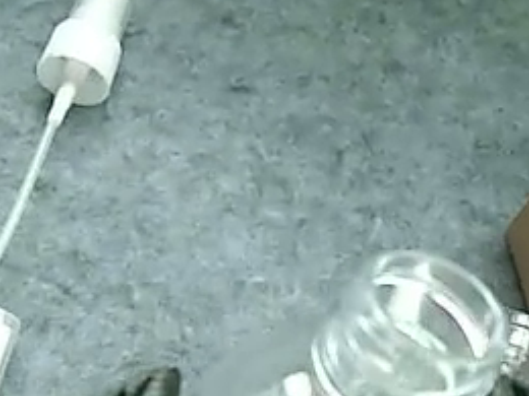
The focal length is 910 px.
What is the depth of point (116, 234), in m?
0.276
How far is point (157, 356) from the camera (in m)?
0.261
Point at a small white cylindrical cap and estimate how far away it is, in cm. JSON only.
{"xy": [86, 39], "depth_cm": 28.1}
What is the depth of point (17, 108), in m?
0.290
